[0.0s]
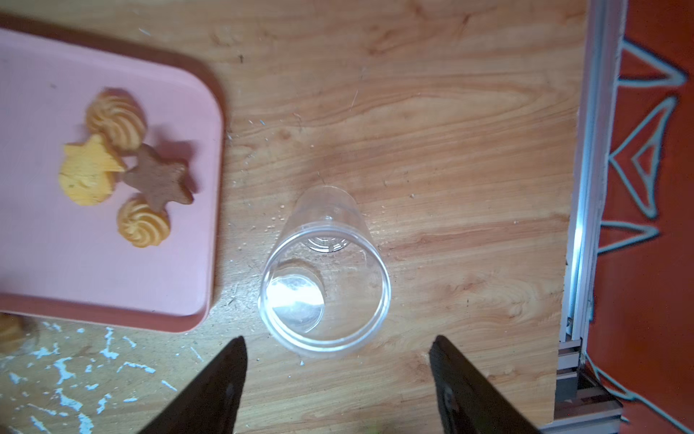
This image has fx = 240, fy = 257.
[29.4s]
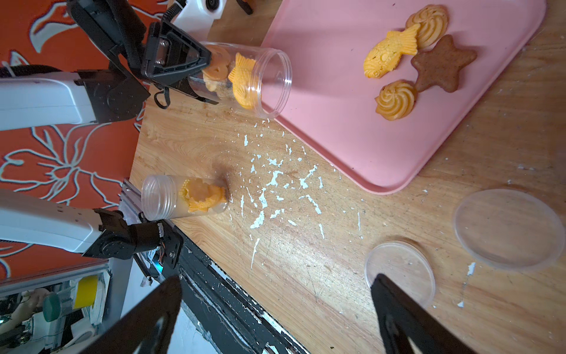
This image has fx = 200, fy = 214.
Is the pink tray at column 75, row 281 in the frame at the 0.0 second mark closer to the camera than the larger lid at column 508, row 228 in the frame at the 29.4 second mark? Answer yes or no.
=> no
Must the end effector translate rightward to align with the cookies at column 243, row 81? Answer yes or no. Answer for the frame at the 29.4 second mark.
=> no
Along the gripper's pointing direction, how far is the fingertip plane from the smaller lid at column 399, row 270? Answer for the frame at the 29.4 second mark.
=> approximately 0.088 meters
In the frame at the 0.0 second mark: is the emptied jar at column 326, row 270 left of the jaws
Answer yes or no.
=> yes
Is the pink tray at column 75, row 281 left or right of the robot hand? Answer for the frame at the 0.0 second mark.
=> left
